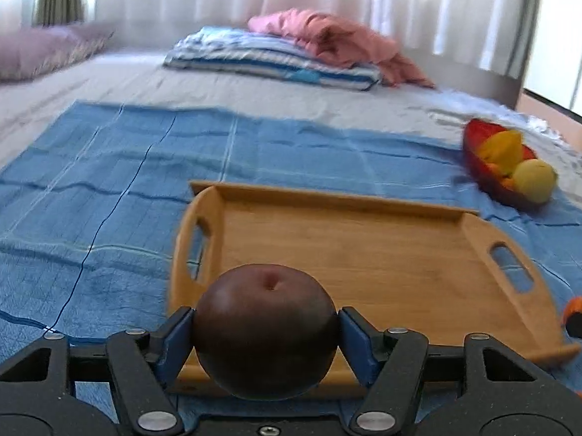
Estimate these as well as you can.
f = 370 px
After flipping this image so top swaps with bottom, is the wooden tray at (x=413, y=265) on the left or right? Right
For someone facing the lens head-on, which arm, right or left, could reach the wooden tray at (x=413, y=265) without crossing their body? Left
